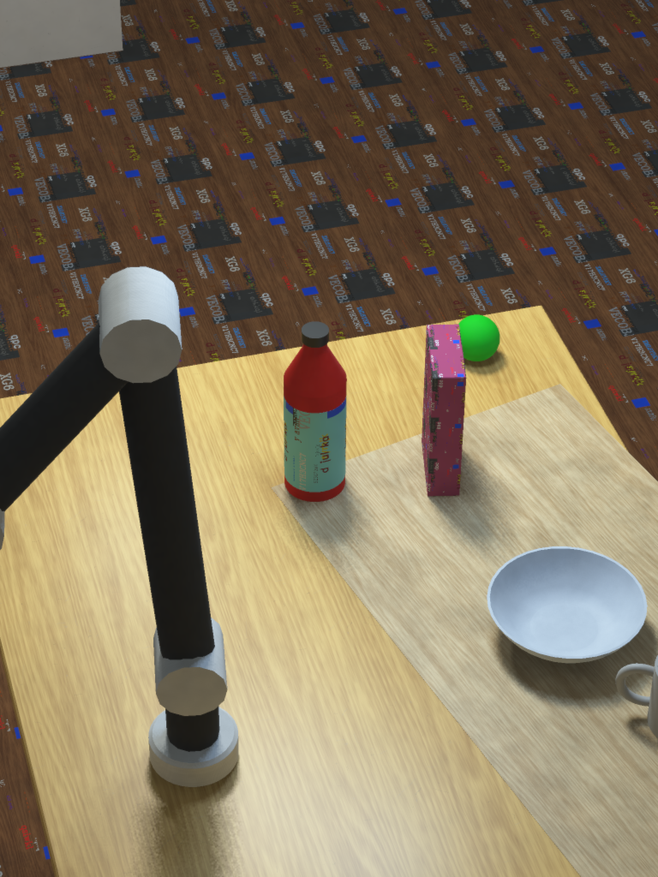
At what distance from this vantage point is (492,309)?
158.50 inches

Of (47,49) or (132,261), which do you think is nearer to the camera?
(132,261)

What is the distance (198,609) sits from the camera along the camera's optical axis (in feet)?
6.916

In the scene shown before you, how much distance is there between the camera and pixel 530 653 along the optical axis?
2.341m

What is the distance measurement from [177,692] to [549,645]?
442 mm

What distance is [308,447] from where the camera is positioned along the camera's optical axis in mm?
2507

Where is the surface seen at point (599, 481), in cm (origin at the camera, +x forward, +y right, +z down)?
(258.8, 31.0, 5.0)

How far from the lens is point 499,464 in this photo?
2.610 metres

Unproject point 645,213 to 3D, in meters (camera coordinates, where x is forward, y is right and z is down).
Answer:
(4.256, 0.597, -0.424)

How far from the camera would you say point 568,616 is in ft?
7.928

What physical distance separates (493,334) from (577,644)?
487mm

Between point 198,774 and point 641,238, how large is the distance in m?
2.211

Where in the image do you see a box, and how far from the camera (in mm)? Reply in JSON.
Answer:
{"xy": [443, 409], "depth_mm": 2484}

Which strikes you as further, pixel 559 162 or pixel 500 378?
pixel 559 162

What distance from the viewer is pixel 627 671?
227.6cm

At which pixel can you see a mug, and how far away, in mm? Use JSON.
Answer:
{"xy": [638, 698], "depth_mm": 2300}

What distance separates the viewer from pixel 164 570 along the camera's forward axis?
81.37 inches

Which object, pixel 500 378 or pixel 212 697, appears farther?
pixel 500 378

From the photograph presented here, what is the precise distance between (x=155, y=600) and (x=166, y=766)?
209 millimetres
